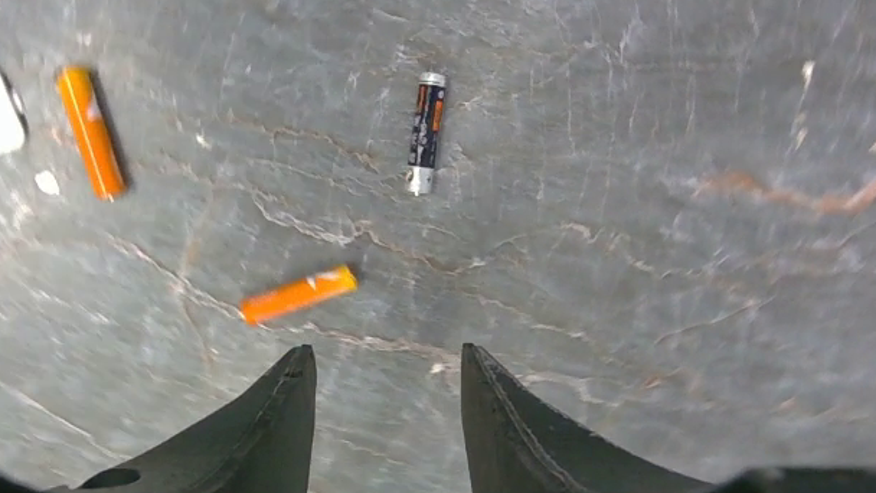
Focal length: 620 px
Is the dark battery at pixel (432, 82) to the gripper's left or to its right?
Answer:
right
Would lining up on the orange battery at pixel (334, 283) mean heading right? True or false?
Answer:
false
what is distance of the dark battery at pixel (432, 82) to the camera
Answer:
about 216 millimetres
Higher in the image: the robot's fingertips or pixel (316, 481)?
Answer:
the robot's fingertips
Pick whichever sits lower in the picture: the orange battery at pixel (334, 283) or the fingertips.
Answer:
the fingertips
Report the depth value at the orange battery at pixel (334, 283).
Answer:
about 234 millimetres
